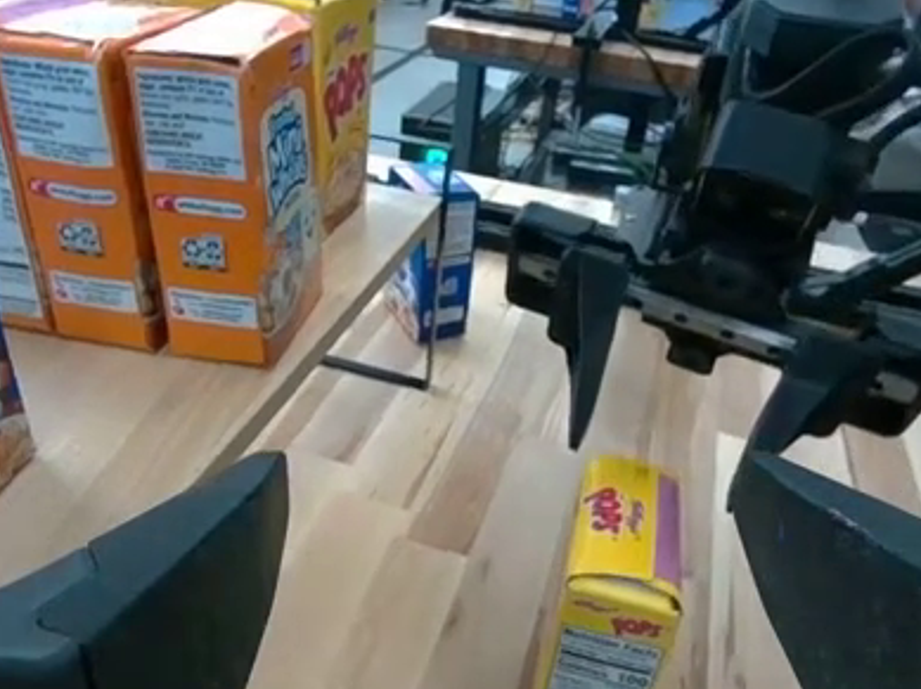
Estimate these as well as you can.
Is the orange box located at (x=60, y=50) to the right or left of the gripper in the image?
left
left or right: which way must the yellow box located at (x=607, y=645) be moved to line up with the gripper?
left
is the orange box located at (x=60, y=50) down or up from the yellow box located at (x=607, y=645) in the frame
up
